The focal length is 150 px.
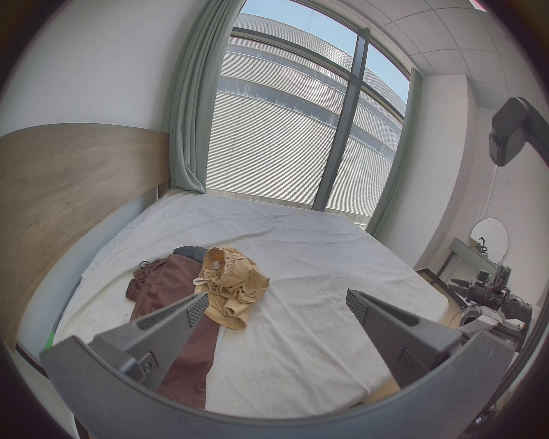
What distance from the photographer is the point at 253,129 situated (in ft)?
4.02

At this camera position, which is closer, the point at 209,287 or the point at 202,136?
the point at 209,287

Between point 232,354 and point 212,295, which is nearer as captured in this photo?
point 232,354

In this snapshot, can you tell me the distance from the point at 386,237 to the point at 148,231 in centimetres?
256.0

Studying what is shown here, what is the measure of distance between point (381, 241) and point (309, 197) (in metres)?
1.31

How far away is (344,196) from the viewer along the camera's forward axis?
1.74 m

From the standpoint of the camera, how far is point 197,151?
41.98 inches

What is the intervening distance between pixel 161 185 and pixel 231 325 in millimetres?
1279

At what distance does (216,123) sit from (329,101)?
1.21m

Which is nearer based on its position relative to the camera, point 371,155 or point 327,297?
point 327,297

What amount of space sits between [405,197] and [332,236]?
58.77 inches

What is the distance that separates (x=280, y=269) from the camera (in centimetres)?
63.2

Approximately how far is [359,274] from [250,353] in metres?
0.67

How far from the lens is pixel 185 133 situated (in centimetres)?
94.0

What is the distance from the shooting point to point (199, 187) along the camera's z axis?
1184mm

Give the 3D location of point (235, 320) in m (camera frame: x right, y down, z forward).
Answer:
(-0.109, 0.281, 0.358)

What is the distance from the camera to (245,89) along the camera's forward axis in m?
1.04

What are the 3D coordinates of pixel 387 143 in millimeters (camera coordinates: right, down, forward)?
(1547, -1050, 1569)

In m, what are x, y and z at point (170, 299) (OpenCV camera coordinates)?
(-0.270, 0.207, 0.308)

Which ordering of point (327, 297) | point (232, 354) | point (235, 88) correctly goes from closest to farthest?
point (232, 354) → point (327, 297) → point (235, 88)

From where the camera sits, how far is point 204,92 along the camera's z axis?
85.5 cm

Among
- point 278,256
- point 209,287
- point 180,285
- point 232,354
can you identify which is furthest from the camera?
point 278,256

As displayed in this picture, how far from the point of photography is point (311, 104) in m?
1.26
